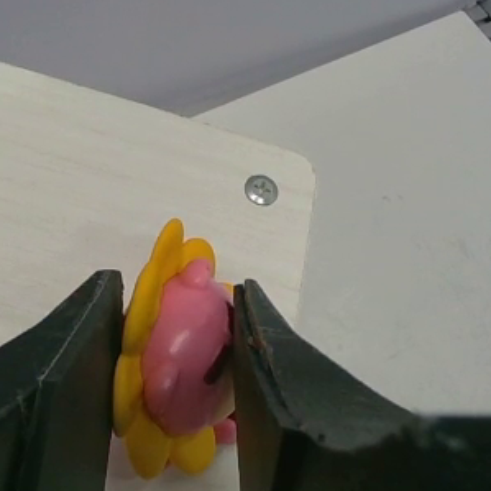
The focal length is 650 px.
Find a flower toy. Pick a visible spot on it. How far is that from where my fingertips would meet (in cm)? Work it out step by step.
Where the fingertips would meet: pixel (175, 292), depth ≈ 14.9 cm
Flower toy: pixel (173, 383), depth ≈ 13.1 cm
Ahead = object depth - fingertip depth = 13.1 - 14.9 = -1.8 cm
Right of the fingertips ≈ 0.0 cm
Down from the fingertips ≈ 1.6 cm
Total distance = sqrt(ahead^2 + right^2 + down^2) = sqrt((-1.8)^2 + 0.0^2 + 1.6^2) = 2.4 cm
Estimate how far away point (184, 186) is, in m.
0.217
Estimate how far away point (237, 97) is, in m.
0.692
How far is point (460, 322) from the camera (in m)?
0.613
